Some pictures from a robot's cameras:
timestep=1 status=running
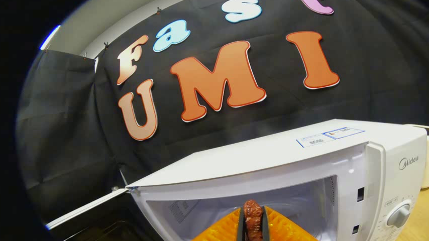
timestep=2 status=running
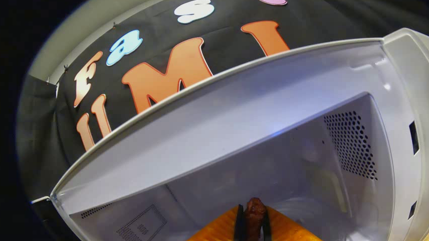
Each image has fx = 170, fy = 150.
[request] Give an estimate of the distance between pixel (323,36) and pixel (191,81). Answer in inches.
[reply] 22.8
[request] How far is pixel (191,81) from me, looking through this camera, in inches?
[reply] 20.8
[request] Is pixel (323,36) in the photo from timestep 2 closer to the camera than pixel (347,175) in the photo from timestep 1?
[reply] no
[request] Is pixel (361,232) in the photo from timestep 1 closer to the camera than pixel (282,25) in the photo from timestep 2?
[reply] yes
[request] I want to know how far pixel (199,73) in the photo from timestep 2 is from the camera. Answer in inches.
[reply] 20.7
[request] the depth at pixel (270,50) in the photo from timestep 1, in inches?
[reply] 21.5
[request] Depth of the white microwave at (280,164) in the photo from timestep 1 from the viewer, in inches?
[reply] 5.1
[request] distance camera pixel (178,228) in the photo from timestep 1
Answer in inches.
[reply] 9.3
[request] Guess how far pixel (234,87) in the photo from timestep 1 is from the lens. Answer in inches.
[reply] 23.4
